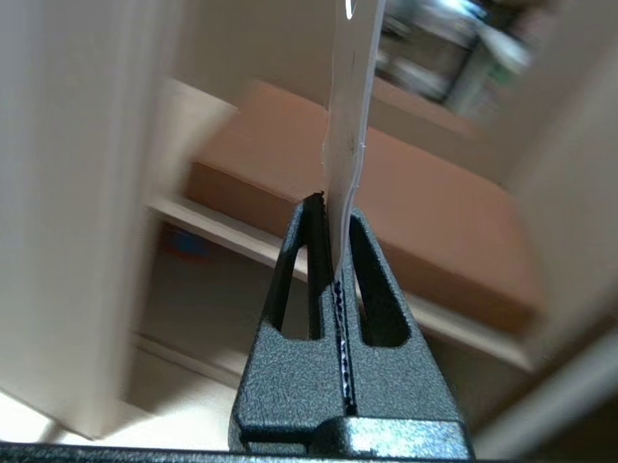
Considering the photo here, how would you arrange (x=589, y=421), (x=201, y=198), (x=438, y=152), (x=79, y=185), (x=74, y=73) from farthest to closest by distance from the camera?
(x=589, y=421)
(x=438, y=152)
(x=201, y=198)
(x=79, y=185)
(x=74, y=73)

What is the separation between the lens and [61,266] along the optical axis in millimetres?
561

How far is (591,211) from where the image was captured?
0.810 m

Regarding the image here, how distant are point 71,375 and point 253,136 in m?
0.535

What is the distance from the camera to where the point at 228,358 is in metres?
1.000

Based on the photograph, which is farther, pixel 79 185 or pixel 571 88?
pixel 571 88

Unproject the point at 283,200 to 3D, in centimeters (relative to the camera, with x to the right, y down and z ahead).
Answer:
(-4.5, -5.3, 75.3)

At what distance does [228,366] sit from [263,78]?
69.3 cm

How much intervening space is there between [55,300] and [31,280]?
0.042m

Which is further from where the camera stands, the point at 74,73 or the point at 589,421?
the point at 589,421

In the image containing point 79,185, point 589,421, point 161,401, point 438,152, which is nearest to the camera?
point 79,185

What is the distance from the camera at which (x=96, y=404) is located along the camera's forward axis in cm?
74.1

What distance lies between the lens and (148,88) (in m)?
0.400

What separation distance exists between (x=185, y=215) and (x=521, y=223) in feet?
2.419

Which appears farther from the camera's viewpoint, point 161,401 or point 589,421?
point 589,421

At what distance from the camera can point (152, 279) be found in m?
1.065

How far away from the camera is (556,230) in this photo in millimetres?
886

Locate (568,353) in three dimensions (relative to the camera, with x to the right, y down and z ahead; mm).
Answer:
(434, 206, 760)

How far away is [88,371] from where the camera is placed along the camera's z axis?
68.7cm

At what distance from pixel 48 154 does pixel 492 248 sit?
0.774 meters

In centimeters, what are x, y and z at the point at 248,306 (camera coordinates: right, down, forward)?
(-15.5, 19.2, 111.7)

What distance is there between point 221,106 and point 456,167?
607mm

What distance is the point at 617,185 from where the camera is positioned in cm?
77.4
